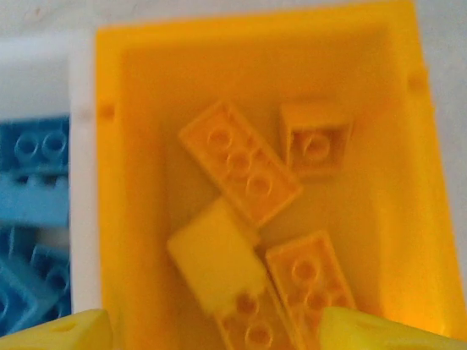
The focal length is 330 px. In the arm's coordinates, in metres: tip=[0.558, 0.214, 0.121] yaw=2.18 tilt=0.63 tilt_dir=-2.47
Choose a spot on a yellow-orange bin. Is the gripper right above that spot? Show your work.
Yellow-orange bin: at (353, 56)
Where the gripper would land: (220, 298)
Gap right in the image ≈ 0.056 m
Gap up in the image ≈ 0.098 m
Image right, in the arm's axes = (cos(yaw), sin(yaw)) = (cos(2.18), sin(2.18)) = (-0.572, 0.820)
Image up, in the arm's axes = (-sin(yaw), cos(yaw)) = (-0.820, -0.572)
Move = gap right × image right + gap up × image up = 0.056 × (-0.572, 0.820) + 0.098 × (-0.820, -0.572) = (-0.112, -0.010) m
Target = tip + move = (0.558, 0.214) + (-0.112, -0.010) = (0.446, 0.204) m
Length of the move = √((-0.112)² + (-0.010)²) = 0.112 m
Lined up (within 0.02 m)? 0.112 ≥ 0.02, so no
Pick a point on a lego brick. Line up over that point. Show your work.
Lego brick: at (222, 140)
Where the gripper would land: (220, 298)
Gap right in the image ≈ 0.002 m
Gap up in the image ≈ 0.077 m
Image right, in the arm's axes = (cos(yaw), sin(yaw)) = (cos(2.18), sin(2.18)) = (-0.572, 0.820)
Image up, in the arm's axes = (-sin(yaw), cos(yaw)) = (-0.820, -0.572)
Move = gap right × image right + gap up × image up = 0.002 × (-0.572, 0.820) + 0.077 × (-0.820, -0.572) = (-0.064, -0.042) m
Target = tip + move = (0.558, 0.214) + (-0.064, -0.042) = (0.494, 0.172) m
Length of the move = √((-0.064)² + (-0.042)²) = 0.077 m
Lined up already (within 0.02 m)? 0.077 ≥ 0.02, so no
